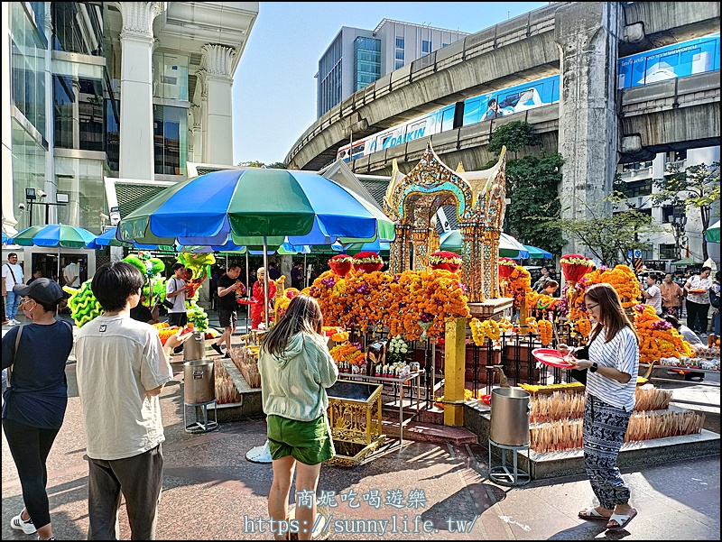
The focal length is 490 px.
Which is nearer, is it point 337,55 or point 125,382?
point 125,382

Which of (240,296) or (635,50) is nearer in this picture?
(240,296)

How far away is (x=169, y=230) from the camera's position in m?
4.00

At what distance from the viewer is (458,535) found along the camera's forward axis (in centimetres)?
342

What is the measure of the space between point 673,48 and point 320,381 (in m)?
23.2

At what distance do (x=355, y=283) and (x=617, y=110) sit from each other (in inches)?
828

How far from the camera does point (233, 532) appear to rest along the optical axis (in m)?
3.41

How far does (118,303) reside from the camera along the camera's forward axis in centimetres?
282

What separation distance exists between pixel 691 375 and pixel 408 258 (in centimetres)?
498

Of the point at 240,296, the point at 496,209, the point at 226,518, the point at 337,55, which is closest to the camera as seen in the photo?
the point at 226,518

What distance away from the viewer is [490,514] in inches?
146

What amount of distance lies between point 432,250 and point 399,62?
57.2 metres

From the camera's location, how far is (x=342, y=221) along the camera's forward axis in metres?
4.23

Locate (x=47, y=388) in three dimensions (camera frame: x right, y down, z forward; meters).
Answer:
(-2.01, 0.75, 3.13)

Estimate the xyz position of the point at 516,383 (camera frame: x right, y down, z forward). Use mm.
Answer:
(1914, 1387, 6004)

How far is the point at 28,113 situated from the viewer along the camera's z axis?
14930mm

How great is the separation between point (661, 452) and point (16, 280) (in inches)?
496

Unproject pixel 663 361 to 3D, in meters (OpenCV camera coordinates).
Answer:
(3.79, 1.13, 6.11)

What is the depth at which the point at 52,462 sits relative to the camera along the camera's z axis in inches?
180

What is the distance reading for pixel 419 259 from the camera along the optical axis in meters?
10.0

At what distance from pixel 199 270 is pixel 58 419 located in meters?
5.37

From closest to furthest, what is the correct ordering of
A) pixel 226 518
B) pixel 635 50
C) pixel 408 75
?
pixel 226 518
pixel 635 50
pixel 408 75
